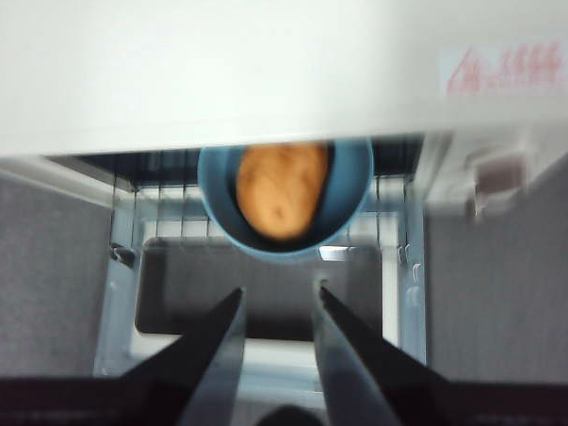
**Question:** distance from camera to the orange-brown potato near (282, 188) in cm?
**Answer:** Approx. 29.0cm

**Question:** Camera-to-bowl near (354, 179) range in cm?
**Answer:** Approx. 30.0cm

**Question:** How do pixel (391, 417) and pixel (493, 237) compare, which is closer to the camera?
**Answer:** Pixel (391, 417)

**Question:** Work out how far pixel (432, 37) is from the camera's viewpoint. I need it in cm.
**Answer:** Approx. 20.8cm

**Question:** Depth to pixel (449, 188), please. I need it in cm.
**Answer:** Approx. 29.2cm

**Question:** In this image, is pixel (131, 75) over 10cm away from the camera? Answer yes or no.
**Answer:** Yes

